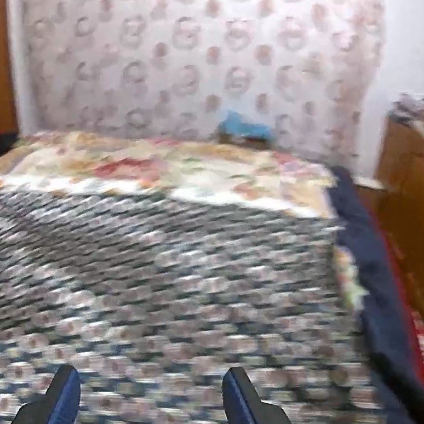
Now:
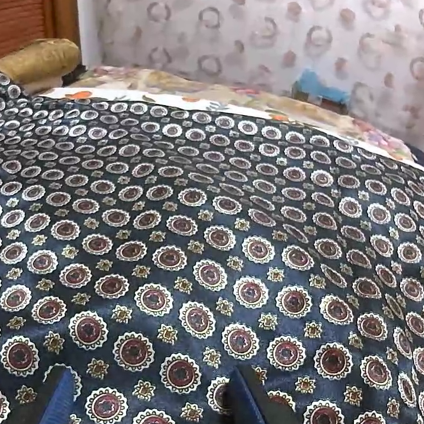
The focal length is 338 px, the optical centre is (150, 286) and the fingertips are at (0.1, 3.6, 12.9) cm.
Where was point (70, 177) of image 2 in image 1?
out of view
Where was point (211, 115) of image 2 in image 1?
[82, 198]
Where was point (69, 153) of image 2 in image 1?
out of view
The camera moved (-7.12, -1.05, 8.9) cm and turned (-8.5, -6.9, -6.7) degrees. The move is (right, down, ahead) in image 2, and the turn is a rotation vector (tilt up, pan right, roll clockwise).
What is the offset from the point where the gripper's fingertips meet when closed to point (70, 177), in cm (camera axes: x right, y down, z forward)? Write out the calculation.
In image 1: out of view, so can't triangulate
Depth: about 21.6 cm
Right of the camera: about -5.4 cm
Down from the camera: about -7.3 cm
Offset = (right, down, depth) - fingertips = (-5.4, -7.3, 21.6) - (0.1, 3.6, 12.9) = (-5.5, -10.9, 8.7) cm
Between the fingers? no
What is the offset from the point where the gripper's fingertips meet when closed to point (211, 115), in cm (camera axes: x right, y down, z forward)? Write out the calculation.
In image 1: (82, 198)
Lens distortion: too large to triangulate
Depth: about 26.7 cm
Right of the camera: about 5.4 cm
Down from the camera: about -15.0 cm
Offset = (right, down, depth) - fingertips = (5.4, -15.0, 26.7) - (0.1, 3.6, 12.9) = (5.3, -18.6, 13.8) cm
Between the fingers? no
